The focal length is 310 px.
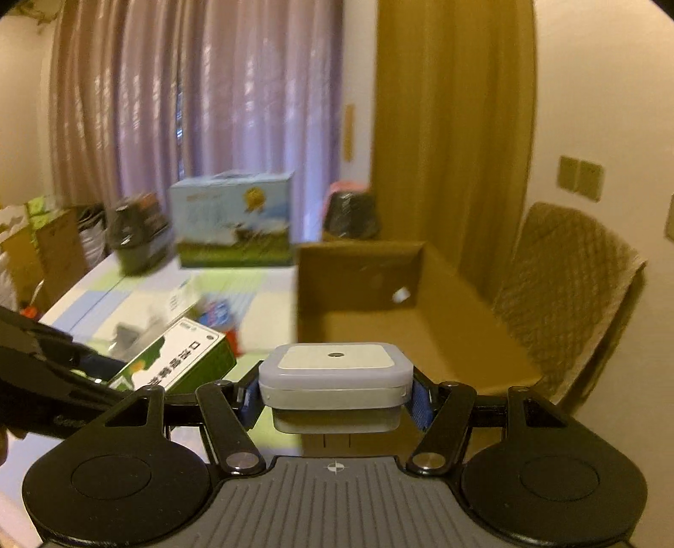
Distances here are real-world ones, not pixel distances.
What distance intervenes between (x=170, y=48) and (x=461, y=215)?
5.217ft

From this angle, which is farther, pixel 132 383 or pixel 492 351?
pixel 492 351

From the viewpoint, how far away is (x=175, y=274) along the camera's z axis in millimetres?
666

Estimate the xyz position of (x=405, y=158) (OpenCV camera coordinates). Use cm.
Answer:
(17.8, -30.2, 78.0)

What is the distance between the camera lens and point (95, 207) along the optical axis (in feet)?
4.501

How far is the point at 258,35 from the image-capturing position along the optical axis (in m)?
1.226

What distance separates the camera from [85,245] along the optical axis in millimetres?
1261

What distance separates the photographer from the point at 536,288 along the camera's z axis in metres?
0.717

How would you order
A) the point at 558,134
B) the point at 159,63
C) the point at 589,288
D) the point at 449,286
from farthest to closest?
the point at 159,63 > the point at 558,134 > the point at 589,288 > the point at 449,286

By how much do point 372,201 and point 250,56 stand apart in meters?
1.233

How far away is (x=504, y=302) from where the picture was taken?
2.774 feet

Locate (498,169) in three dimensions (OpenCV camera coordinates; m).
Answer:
(0.468, -0.309, 0.809)

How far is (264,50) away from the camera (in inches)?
49.64

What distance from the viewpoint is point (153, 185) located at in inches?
57.79

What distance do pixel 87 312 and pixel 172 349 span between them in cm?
49.7

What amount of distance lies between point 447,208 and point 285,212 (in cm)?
46.4

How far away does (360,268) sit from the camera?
512 millimetres

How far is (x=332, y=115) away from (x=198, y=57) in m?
0.773

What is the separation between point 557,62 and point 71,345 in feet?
3.624

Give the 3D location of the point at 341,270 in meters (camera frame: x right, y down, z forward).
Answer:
(0.006, -0.005, 0.511)

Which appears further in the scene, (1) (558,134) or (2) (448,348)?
(1) (558,134)

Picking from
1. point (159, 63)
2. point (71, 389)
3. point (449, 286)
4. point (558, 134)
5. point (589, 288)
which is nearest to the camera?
point (71, 389)

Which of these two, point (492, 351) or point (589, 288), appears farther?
point (589, 288)
